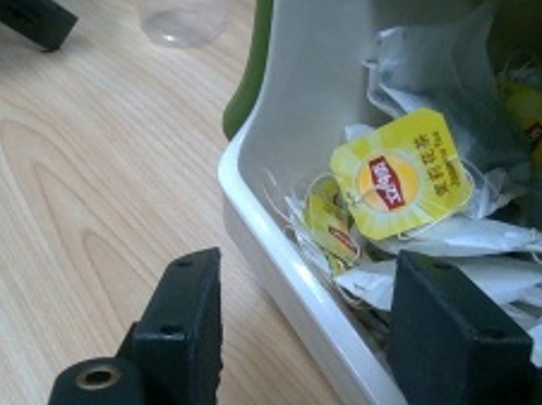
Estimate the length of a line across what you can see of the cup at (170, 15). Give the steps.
True size ≈ 4.7 cm
Opposite edges: (140, 15), (224, 15)
Size in pixels = 224 - 140 = 84 px
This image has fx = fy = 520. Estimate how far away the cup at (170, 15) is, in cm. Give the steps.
Depth = focal length · true size / size in pixels = 520 · 4.7 / 84 = 29.1 cm
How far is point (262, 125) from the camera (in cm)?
14.2
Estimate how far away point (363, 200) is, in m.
0.142
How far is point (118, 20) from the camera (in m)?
0.313
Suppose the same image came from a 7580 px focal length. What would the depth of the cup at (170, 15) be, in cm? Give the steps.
Depth = focal length · true size / size in pixels = 7580 · 4.7 / 84 = 424.1 cm
